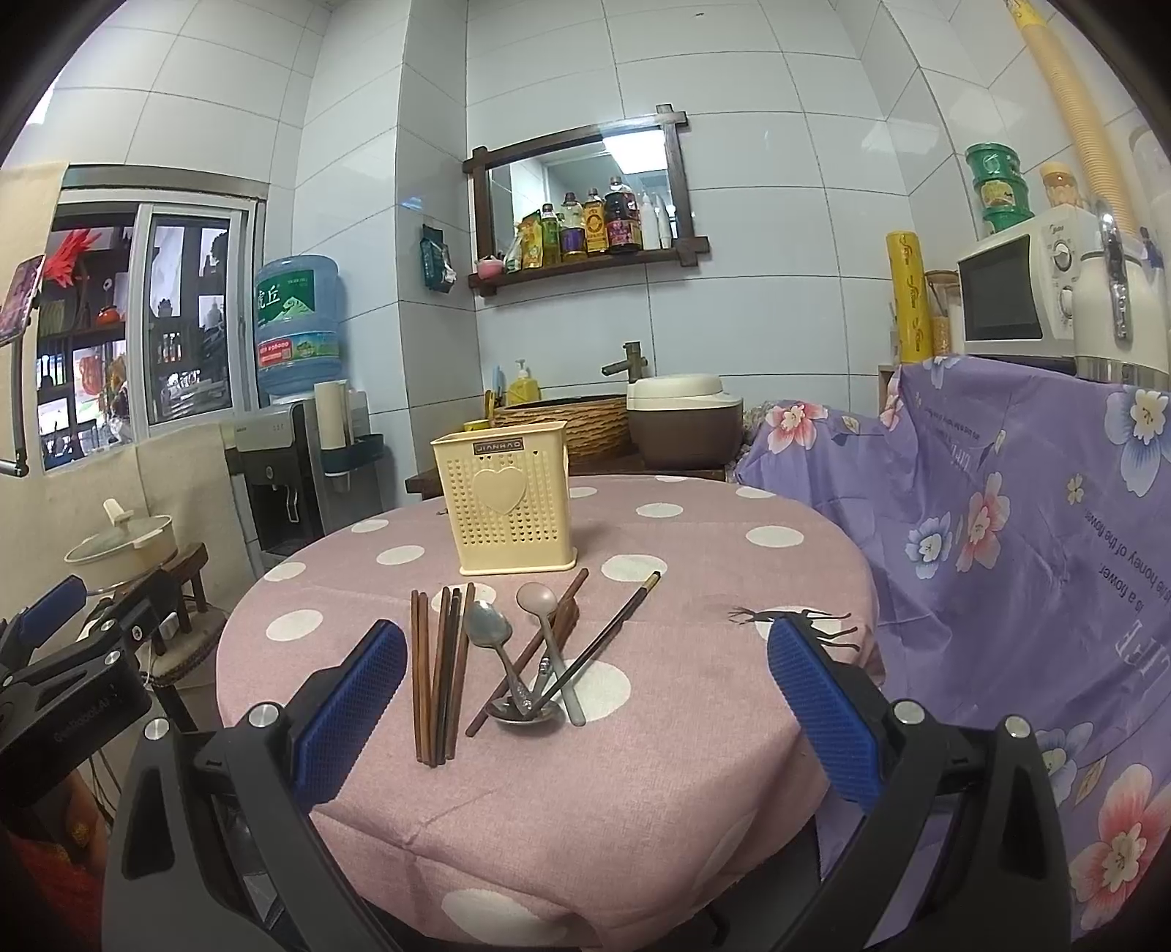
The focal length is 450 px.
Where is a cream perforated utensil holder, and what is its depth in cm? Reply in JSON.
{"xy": [513, 499], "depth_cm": 46.5}
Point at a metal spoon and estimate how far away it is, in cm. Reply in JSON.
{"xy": [489, 630], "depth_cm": 35.2}
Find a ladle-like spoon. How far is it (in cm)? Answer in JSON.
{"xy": [530, 723], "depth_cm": 24.2}
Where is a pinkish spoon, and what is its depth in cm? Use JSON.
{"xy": [534, 598], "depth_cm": 37.3}
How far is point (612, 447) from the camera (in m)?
1.05
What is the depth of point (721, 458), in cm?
87.4
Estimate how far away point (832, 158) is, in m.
0.94
